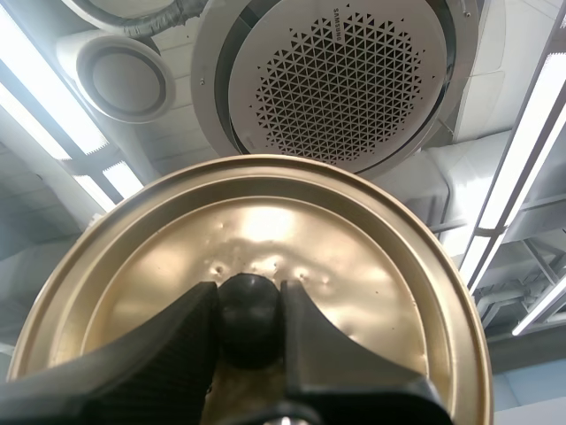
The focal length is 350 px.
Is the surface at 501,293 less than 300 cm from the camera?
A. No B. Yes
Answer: A
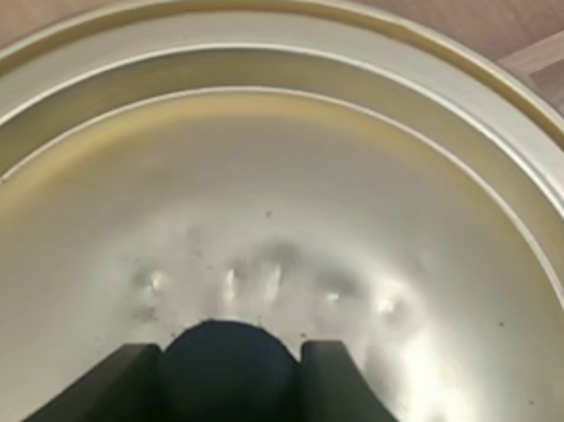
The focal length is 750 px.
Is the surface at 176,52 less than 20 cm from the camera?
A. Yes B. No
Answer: A
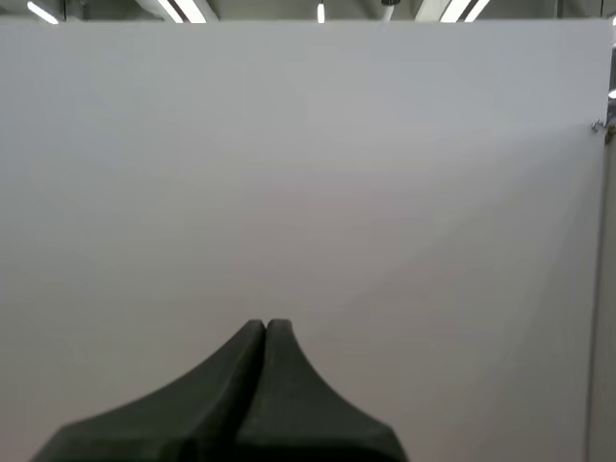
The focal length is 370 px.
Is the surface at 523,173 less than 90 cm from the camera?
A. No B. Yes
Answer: B
